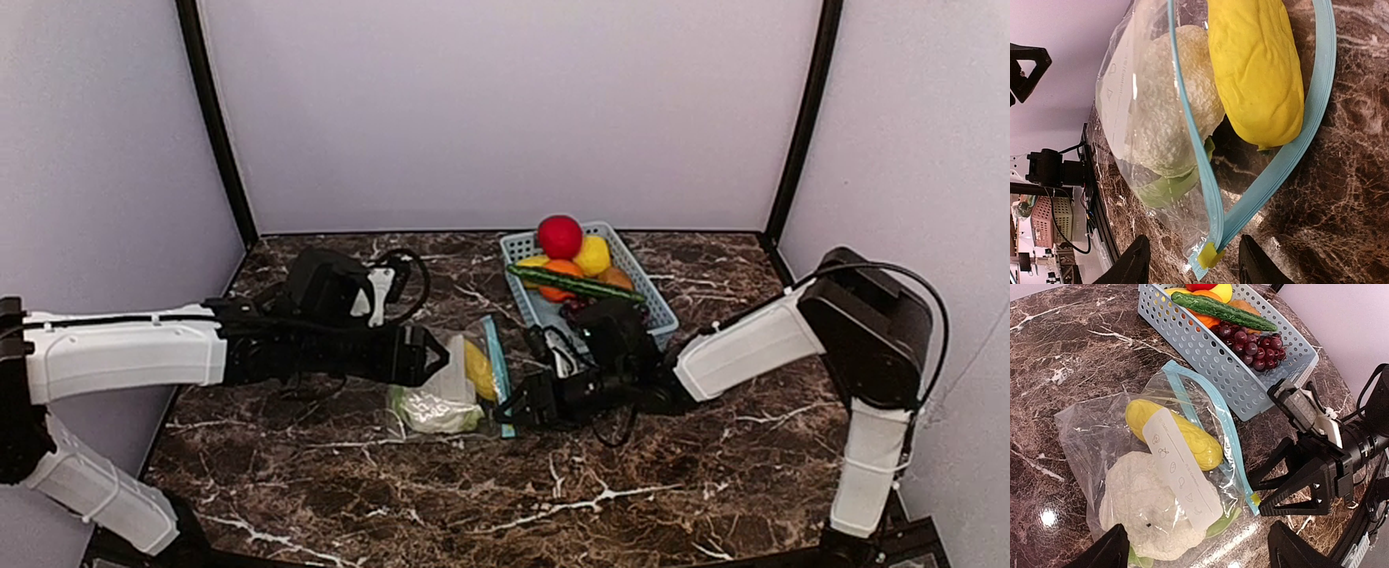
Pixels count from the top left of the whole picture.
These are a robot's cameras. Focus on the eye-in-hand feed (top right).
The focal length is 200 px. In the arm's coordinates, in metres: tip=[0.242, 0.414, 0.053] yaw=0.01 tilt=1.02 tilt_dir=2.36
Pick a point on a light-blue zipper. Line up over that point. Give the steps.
Light-blue zipper: at (1190, 124)
Where the gripper would land: (1201, 243)
Error right in the picture ≈ 0.008 m, ignoring height (the point only appears left of the landing spot because of the viewpoint)
Error up in the picture ≈ 0.059 m
Picture right, in the arm's axes = (cos(yaw), sin(yaw)) = (cos(0.01), sin(0.01)) = (1.000, 0.010)
Picture up, in the arm's axes = (-sin(yaw), cos(yaw)) = (-0.010, 1.000)
Move = error right · picture right + error up · picture up = 0.008 · (1.000, 0.010) + 0.059 · (-0.010, 1.000) = (0.007, 0.059) m
Target = tip + move = (0.242, 0.414) + (0.007, 0.059) = (0.249, 0.473) m
Distance to move = √(0.007² + 0.059²) = 0.059 m
Lined up already (within 0.02 m)? 0.059 ≥ 0.02, so no
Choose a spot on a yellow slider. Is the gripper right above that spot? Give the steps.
Yellow slider: at (1209, 256)
Where the gripper would land: (1201, 243)
Error right in the picture ≈ 0.006 m
Error up in the picture ≈ -0.006 m
Picture right, in the arm's axes = (cos(yaw), sin(yaw)) = (cos(0.01), sin(0.01)) = (1.000, 0.010)
Picture up, in the arm's axes = (-sin(yaw), cos(yaw)) = (-0.010, 1.000)
Move = error right · picture right + error up · picture up = 0.006 · (1.000, 0.010) + (-0.006) · (-0.010, 1.000) = (0.006, -0.006) m
Target = tip + move = (0.242, 0.414) + (0.006, -0.006) = (0.248, 0.408) m
Distance to move = √(0.006² + (-0.006)²) = 0.008 m
Lined up (within 0.02 m)? 0.008 < 0.02, so yes
